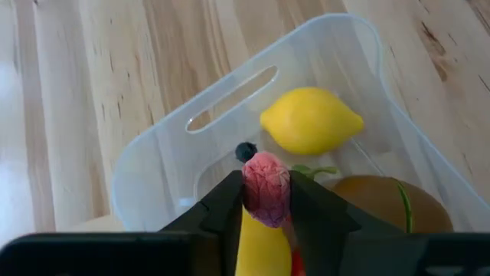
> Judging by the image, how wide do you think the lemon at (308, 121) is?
0.044 metres.
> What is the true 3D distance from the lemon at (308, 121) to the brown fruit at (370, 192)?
0.049 metres.
